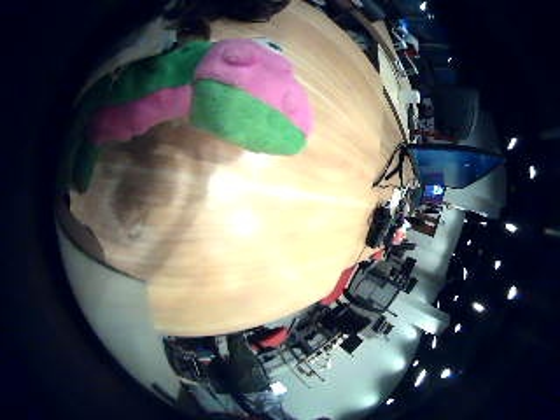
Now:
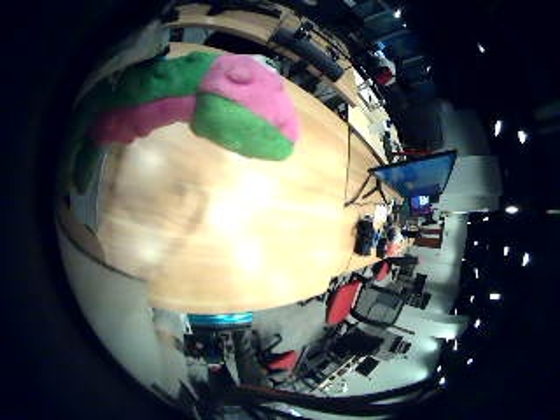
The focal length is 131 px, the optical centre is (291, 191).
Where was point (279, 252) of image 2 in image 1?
[275, 270]
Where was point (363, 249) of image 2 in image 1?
[376, 241]
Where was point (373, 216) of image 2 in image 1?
[391, 202]
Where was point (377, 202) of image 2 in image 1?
[395, 184]
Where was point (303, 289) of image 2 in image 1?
[306, 300]
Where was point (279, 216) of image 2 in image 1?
[277, 213]
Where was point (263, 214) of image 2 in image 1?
[244, 213]
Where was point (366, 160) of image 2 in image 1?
[394, 132]
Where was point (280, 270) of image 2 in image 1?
[277, 289]
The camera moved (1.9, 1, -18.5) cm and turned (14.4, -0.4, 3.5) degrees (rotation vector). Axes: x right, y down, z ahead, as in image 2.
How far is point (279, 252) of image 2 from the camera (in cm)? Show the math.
In image 1: (275, 270)
Lens distortion: too large to triangulate
Estimated depth ≈ 35.0 cm
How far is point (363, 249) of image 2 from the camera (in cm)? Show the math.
In image 1: (376, 241)
Lens distortion: too large to triangulate
Estimated depth ≈ 60.6 cm
